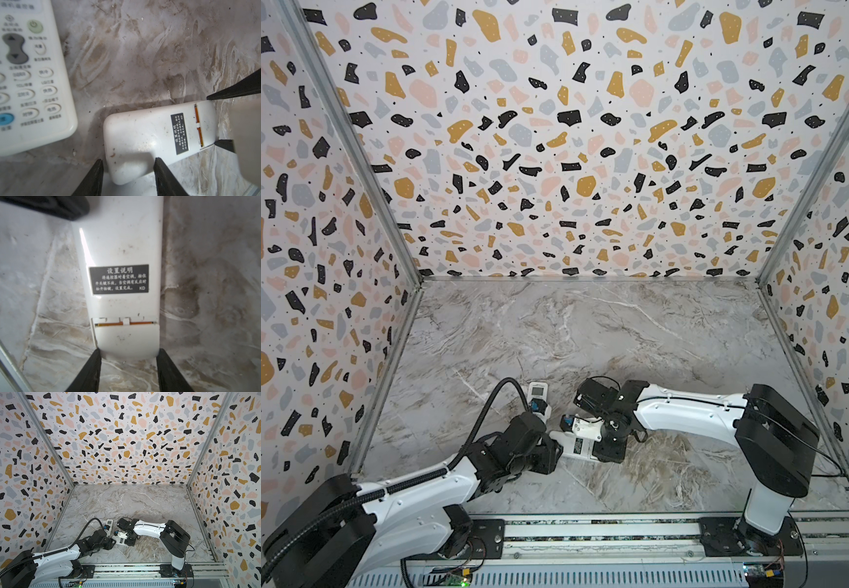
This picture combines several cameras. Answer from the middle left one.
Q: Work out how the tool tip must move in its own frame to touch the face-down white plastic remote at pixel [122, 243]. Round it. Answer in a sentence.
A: 0 centimetres to the left, 8 centimetres up and 1 centimetre forward to get there.
